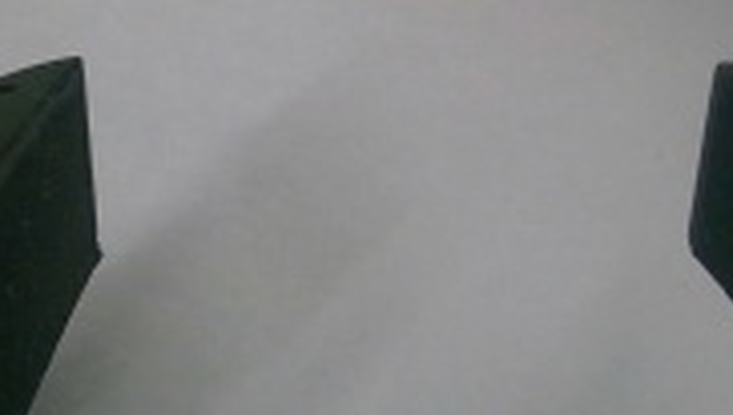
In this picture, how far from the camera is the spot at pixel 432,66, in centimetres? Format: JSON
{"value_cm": 18.1}
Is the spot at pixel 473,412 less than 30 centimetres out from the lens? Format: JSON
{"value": true}
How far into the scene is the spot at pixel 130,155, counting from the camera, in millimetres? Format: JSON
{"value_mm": 144}
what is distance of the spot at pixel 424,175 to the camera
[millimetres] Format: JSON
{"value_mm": 168}
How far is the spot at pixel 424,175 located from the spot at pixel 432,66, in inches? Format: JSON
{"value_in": 1.0}
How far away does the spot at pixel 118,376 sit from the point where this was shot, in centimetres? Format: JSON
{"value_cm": 12.8}
